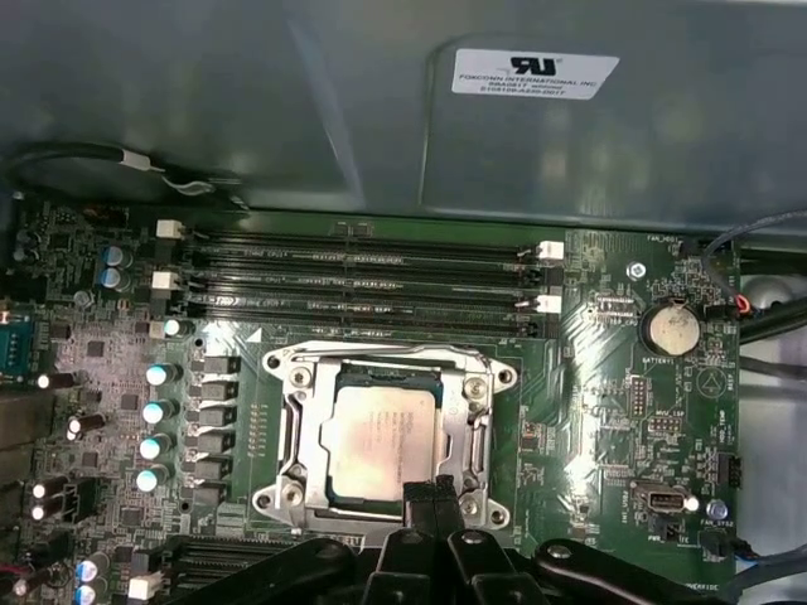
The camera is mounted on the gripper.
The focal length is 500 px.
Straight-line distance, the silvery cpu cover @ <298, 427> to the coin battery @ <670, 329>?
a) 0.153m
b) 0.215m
a
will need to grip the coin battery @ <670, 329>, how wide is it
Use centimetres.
2.3cm
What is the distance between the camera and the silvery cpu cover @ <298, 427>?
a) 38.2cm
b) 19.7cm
b
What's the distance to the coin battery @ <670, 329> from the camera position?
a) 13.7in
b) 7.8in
b
